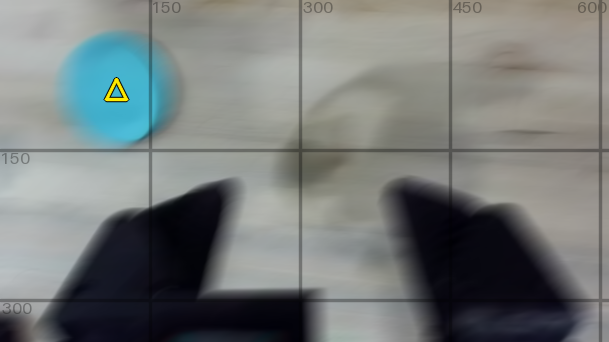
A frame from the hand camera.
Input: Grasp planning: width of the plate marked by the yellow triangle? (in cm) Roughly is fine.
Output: 12 cm
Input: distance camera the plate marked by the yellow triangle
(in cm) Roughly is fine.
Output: 37 cm
